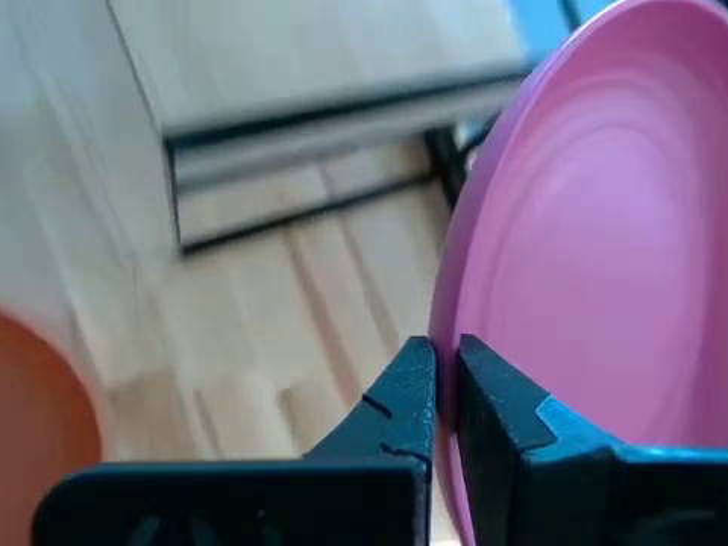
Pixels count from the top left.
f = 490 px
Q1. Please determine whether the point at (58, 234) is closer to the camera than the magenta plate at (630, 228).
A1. nope

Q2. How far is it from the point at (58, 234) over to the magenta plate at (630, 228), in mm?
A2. 313 millimetres

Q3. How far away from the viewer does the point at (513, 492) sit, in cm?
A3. 6.3 centimetres

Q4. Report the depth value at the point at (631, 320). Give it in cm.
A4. 15.8 centimetres

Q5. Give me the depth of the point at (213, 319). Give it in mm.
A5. 333 millimetres

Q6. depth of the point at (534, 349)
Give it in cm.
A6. 13.7 centimetres

